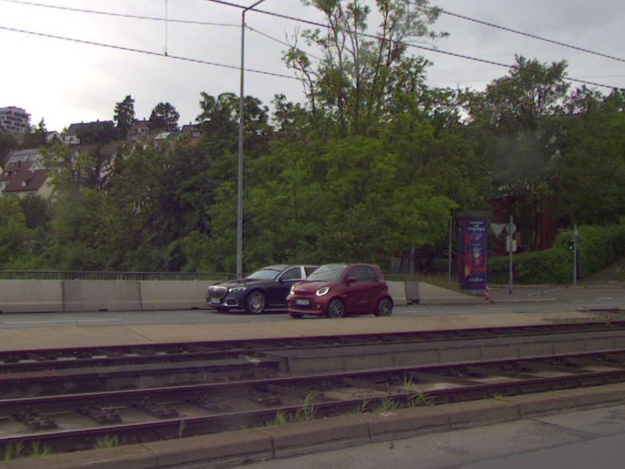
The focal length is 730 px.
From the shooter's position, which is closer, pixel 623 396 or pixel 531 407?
pixel 531 407

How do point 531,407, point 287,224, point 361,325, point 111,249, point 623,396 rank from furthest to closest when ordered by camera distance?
point 111,249 → point 287,224 → point 361,325 → point 623,396 → point 531,407

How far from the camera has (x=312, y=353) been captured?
10374 millimetres

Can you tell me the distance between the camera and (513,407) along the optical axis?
751cm

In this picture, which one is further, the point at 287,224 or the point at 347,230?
the point at 287,224

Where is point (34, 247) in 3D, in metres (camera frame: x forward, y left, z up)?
(70.36, 28.07, -1.18)

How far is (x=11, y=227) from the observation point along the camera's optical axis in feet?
237

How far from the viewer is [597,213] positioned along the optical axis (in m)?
77.1

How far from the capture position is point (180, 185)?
4449 cm

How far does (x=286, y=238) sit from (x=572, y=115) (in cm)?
3917

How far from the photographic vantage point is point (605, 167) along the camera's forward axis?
67.4 metres

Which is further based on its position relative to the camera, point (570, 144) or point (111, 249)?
point (570, 144)

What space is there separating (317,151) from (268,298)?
1477 cm

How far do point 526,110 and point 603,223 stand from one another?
36.0 ft

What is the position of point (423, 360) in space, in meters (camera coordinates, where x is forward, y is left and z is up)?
(11.79, -1.68, -1.88)

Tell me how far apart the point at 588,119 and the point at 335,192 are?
38869 millimetres

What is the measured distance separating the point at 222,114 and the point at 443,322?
36.0 meters

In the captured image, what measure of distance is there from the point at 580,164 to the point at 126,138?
36.9 metres

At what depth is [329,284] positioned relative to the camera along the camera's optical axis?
20358 mm

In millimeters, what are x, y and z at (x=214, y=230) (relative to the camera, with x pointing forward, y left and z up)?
(37924, 5154, 226)

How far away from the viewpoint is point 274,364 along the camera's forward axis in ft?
32.8

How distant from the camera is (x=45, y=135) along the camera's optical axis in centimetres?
6260

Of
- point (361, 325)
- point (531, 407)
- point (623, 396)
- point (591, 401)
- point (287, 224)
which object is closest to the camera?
point (531, 407)
